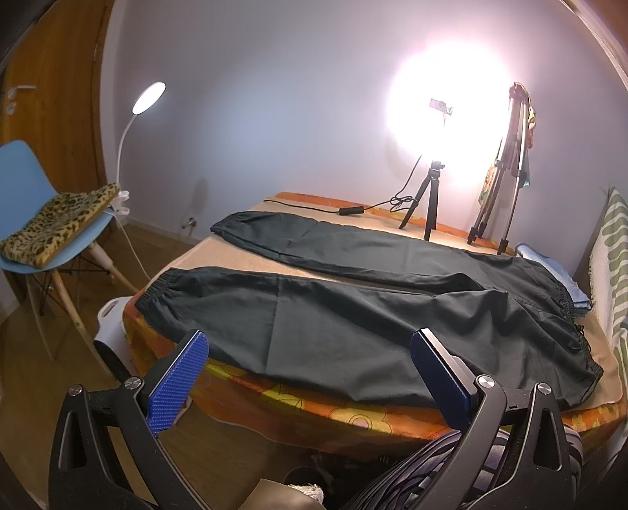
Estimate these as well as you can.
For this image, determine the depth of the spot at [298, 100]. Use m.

0.640

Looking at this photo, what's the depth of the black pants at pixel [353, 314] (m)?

0.333

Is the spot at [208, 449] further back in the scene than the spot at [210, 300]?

yep

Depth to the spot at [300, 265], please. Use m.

0.435

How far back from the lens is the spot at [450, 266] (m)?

0.464

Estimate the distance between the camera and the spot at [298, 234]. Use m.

0.533

